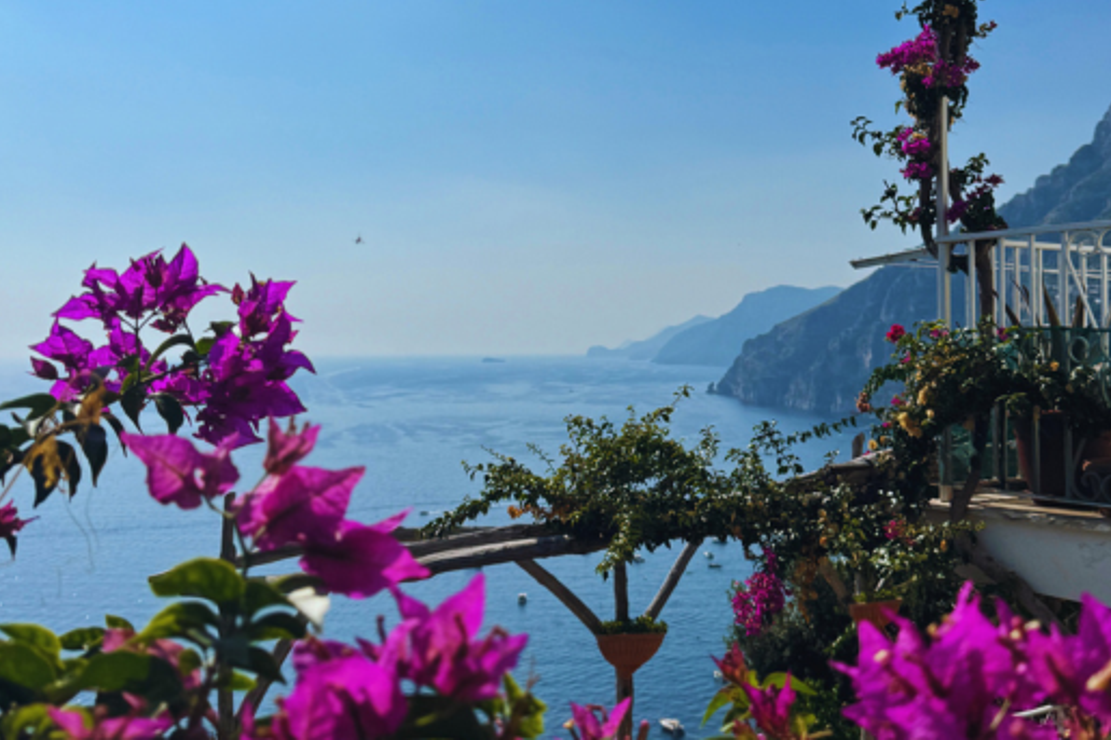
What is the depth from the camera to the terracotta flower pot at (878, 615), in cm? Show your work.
Edge pixels: (848, 608), (902, 603)
Real span across the line of sight ≈ 24.2 cm
Apparent span = √((902 - 848)² + (608 - 603)²) = 54 px
Focal length ≈ 860 px
Distance from the camera = focal length × real span / apparent span = 860 × 24.2 / 54 = 385.4 cm
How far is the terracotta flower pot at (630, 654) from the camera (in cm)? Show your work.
Edge pixels: (595, 638), (665, 635)
Real span across the line of sight ≈ 35.6 cm
Apparent span = √((665 - 595)² + (638 - 635)²) = 70 px
Distance from the camera = focal length × real span / apparent span = 860 × 35.6 / 70 = 437.4 cm
